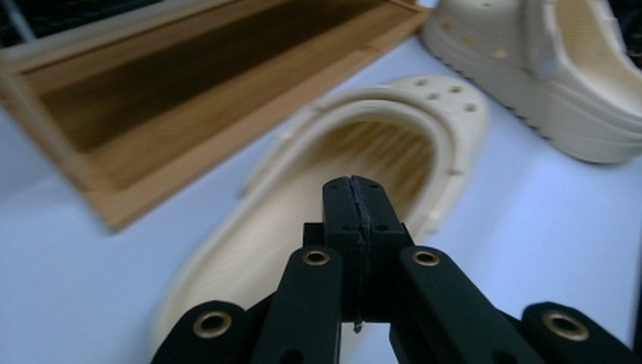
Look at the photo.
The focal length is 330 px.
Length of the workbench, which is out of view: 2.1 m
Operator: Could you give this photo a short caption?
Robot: Gripper above a cream clog
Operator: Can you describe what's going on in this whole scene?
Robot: A black gripper with its jaws closed hovers over a cream-colored clog on a pale surface. A matching clog sits at the upper right, and an open wooden box or shelf is at the upper left. The picture is somewhat blurry.
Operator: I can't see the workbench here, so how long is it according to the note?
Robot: The workbench is 2.1 m long.
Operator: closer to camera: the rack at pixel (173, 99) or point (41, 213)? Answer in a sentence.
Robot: The closer one is point (41, 213).
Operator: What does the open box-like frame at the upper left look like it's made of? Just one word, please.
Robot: Wood
